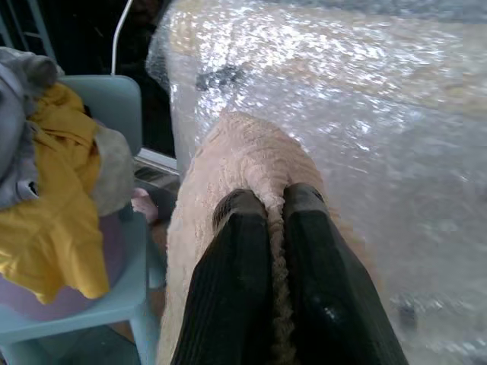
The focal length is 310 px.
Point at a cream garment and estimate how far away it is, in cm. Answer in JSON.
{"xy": [246, 153], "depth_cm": 10.9}
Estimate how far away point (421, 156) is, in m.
0.246
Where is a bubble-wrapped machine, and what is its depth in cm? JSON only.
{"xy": [376, 83], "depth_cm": 24.2}
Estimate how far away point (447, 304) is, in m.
0.284
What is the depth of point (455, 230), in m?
0.257
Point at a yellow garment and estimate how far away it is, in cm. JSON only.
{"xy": [51, 239], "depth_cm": 38.4}
